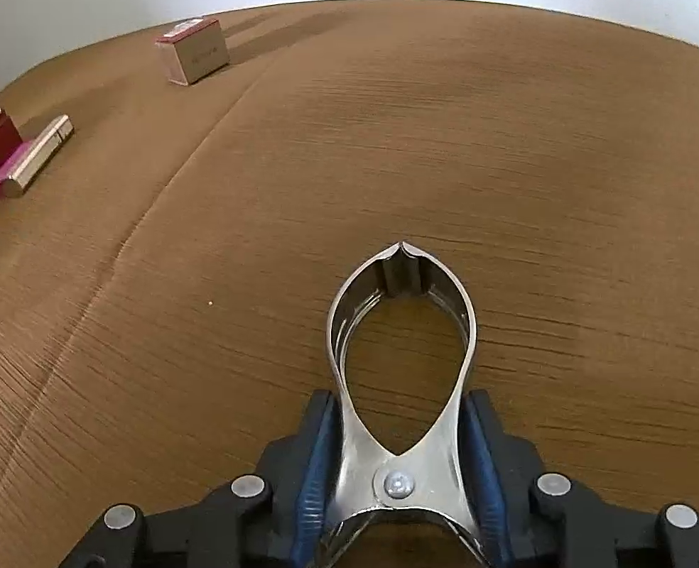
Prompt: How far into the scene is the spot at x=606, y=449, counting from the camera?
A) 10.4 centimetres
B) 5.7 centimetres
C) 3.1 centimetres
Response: A

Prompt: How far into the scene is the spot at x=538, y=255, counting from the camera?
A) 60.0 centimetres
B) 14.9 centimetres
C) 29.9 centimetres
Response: B

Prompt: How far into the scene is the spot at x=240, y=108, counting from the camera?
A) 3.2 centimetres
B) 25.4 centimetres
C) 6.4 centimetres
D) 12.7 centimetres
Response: B

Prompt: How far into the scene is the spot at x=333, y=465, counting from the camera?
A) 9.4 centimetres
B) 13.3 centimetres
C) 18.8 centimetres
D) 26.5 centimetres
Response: A

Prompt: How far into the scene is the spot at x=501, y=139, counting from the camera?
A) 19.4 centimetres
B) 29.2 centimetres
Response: A

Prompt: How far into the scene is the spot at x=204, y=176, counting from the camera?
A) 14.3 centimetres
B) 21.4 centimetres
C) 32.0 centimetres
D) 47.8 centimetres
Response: B

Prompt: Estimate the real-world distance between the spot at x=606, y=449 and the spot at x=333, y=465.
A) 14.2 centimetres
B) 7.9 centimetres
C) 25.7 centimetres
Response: B

